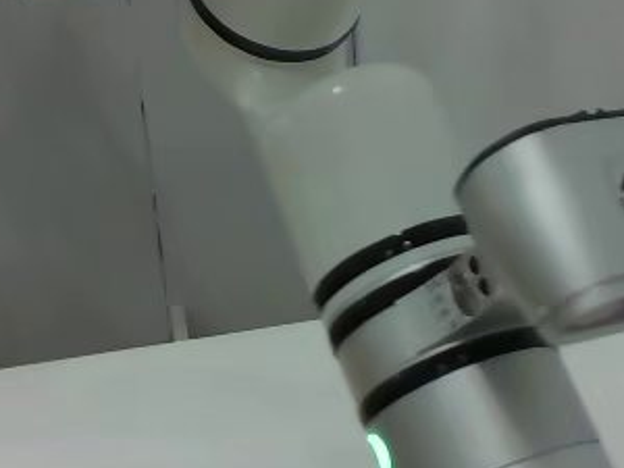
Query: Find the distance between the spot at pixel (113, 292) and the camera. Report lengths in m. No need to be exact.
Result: 2.0 m
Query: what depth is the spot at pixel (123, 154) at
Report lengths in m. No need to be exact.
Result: 1.9 m
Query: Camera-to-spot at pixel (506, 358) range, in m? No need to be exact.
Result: 0.3 m
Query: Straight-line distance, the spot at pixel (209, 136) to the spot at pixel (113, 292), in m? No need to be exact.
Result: 0.3 m
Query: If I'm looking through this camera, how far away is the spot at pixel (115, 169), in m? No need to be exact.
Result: 1.9 m
